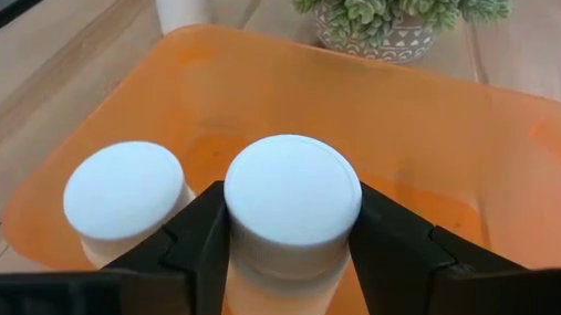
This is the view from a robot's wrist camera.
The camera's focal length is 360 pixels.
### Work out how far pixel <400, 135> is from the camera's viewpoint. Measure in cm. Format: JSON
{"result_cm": 18.2}

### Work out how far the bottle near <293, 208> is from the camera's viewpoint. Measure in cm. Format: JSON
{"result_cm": 9.1}

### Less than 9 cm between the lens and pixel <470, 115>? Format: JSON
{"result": false}

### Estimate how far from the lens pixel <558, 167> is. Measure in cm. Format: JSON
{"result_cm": 15.6}

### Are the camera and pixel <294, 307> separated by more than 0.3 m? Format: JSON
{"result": false}

